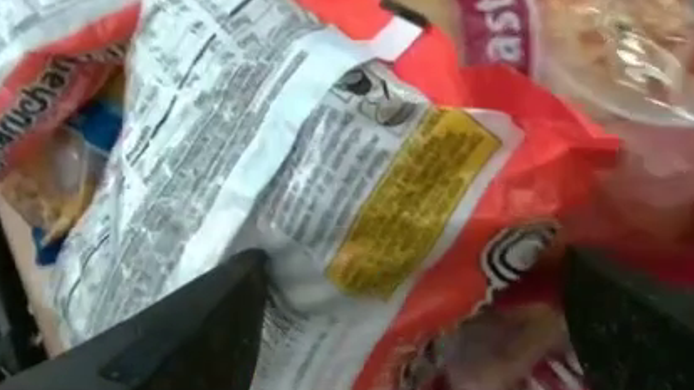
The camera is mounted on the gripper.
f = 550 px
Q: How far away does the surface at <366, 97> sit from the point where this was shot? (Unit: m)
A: 0.094
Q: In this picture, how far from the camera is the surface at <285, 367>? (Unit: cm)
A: 11.3
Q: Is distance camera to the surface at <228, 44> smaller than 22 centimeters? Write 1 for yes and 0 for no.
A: 1
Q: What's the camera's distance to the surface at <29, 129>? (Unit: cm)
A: 19.3
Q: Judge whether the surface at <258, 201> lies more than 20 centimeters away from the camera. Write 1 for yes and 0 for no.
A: 0
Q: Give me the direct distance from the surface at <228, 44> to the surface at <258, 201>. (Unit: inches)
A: 1.3
